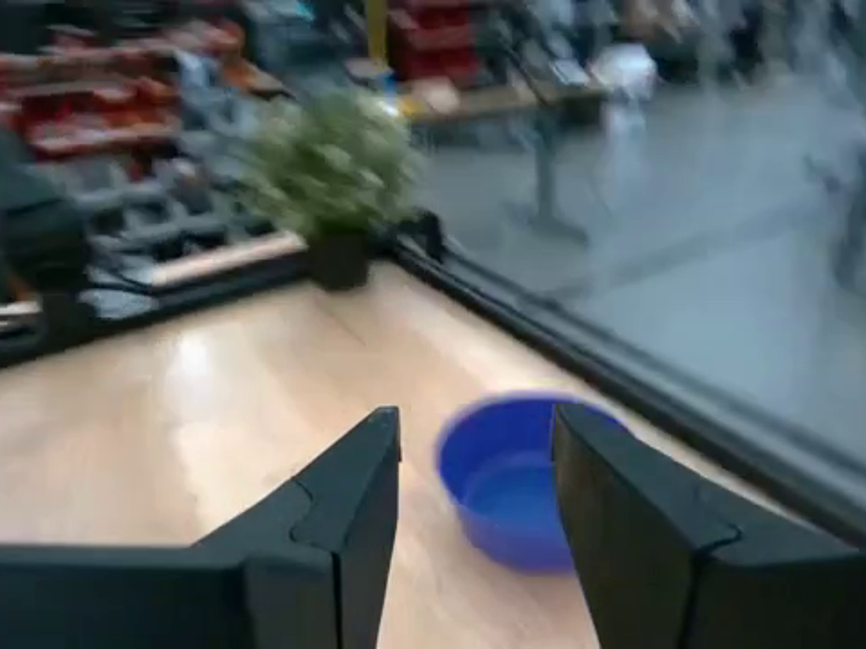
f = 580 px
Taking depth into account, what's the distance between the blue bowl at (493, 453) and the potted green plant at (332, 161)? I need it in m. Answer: ~0.324 m
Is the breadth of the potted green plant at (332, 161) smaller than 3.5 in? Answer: no
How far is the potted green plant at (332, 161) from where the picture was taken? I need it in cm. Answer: ~55.7 cm
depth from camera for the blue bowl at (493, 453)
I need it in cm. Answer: ~39.3 cm
